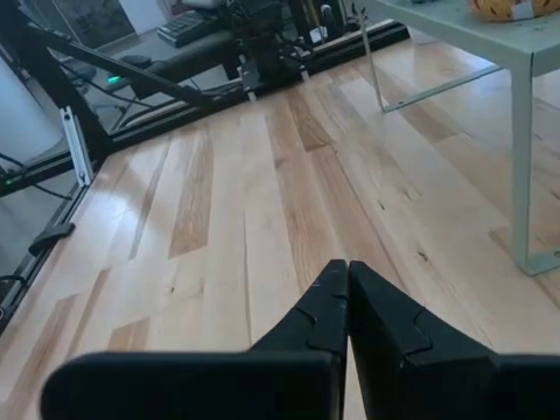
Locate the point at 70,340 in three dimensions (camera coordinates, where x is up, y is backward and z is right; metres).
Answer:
(-0.122, -0.369, -0.195)

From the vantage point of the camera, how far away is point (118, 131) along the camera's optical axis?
79.1 cm

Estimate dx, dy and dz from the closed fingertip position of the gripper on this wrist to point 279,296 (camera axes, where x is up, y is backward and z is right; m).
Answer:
(-0.053, -0.206, -0.019)

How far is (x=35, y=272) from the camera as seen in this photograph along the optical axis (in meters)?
0.500

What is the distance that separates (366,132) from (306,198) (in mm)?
137

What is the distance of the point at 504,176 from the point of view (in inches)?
12.78

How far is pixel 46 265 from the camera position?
0.507 m

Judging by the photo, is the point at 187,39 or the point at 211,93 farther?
the point at 187,39

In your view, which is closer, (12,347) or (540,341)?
(540,341)

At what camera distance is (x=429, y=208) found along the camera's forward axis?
12.92 inches

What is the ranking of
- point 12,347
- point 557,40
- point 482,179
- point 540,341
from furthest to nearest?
point 12,347
point 482,179
point 540,341
point 557,40

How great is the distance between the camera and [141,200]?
55.3cm

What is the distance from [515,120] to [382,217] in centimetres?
16.4

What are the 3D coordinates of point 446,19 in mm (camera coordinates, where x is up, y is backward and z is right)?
(123, -236, 108)

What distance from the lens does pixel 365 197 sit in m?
0.373

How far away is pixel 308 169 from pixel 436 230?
18.8cm

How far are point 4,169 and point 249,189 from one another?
640 millimetres

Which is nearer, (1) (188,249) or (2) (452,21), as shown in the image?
(2) (452,21)

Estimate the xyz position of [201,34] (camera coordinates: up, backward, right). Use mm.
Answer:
(502, -1104, -223)

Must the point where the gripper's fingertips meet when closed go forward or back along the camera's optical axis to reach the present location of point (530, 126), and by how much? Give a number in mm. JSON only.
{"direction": "forward", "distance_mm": 74}

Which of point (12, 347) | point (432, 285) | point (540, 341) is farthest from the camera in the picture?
point (12, 347)

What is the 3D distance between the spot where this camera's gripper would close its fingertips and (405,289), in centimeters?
18.5

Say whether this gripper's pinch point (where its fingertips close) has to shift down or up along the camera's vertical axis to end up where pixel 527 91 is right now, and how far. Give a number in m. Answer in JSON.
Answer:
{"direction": "up", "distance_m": 0.076}

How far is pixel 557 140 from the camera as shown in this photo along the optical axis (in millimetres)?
336

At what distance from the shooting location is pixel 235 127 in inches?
25.32

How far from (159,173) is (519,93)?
1.727 ft

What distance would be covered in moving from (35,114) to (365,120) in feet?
15.870
